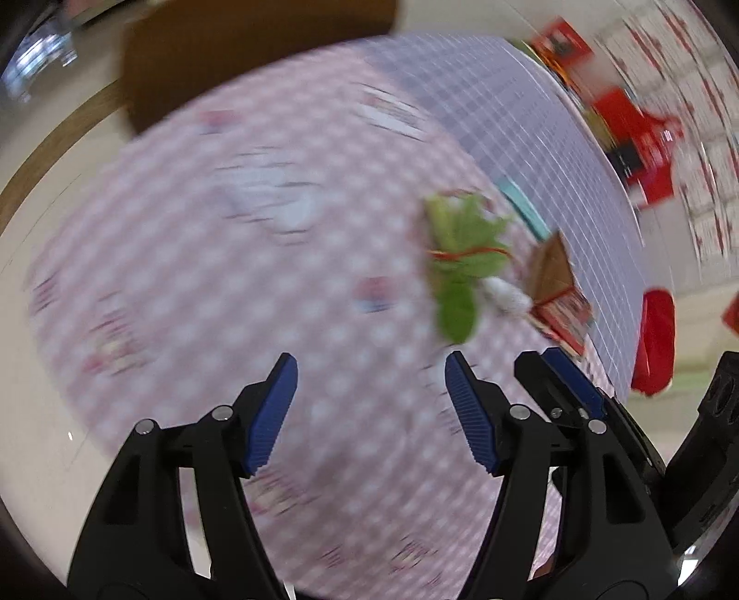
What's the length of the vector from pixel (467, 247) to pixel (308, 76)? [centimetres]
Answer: 21.2 centimeters.
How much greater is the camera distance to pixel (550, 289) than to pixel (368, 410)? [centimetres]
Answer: 5.9 centimeters.
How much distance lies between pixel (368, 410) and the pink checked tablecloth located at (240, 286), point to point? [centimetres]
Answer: 11.7 centimeters.
